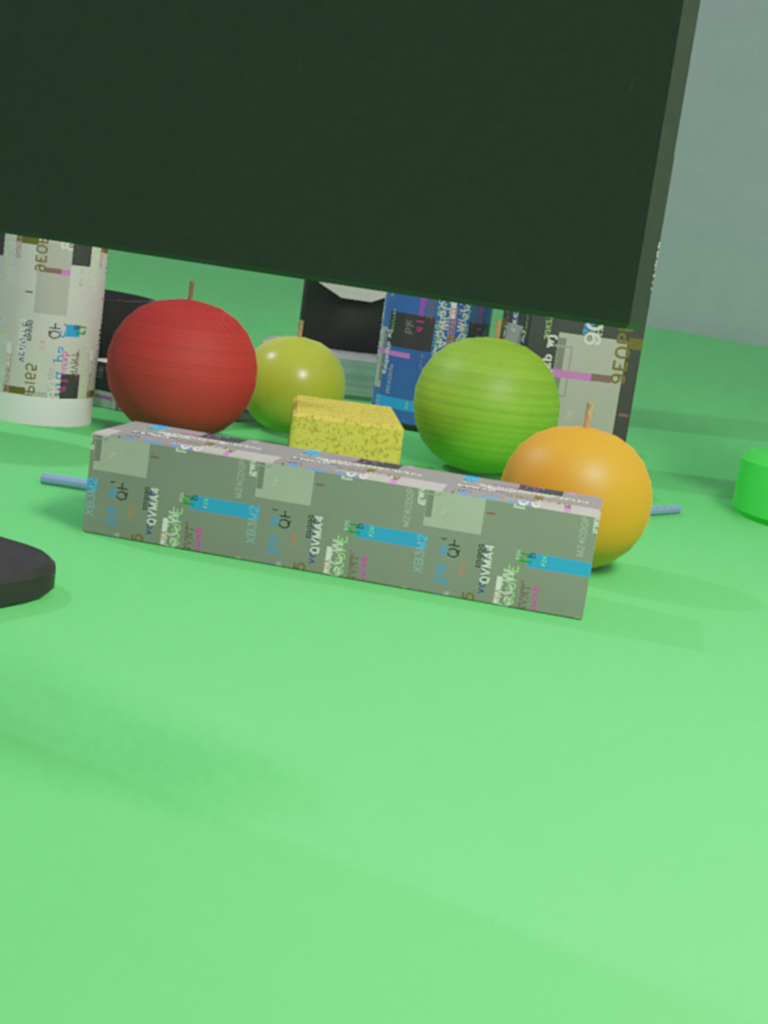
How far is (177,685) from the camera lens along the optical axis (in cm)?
34.9

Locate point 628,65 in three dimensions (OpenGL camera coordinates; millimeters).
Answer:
(41, 75, -234)

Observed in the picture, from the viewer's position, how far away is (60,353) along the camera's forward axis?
73.2 cm

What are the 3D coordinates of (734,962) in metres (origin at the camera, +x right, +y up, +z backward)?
(0.061, -0.079, -0.243)

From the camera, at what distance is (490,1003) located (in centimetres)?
21.8

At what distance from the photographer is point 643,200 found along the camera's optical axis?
0.234m

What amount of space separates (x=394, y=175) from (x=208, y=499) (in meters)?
0.249

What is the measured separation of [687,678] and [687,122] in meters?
4.721

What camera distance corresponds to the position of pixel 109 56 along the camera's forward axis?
28.8 centimetres

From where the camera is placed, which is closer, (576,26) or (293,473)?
(576,26)

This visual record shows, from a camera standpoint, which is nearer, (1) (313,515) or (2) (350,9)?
(2) (350,9)

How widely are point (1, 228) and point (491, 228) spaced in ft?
0.393

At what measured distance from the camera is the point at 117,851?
25.2cm

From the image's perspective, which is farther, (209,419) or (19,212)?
(209,419)

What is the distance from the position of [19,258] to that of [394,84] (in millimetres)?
503

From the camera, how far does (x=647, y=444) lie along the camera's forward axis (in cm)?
106.1

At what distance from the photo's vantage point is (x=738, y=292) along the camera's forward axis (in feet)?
15.001

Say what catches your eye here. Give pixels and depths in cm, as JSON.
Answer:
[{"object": "sponge", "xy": [346, 429], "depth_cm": 69.5}]
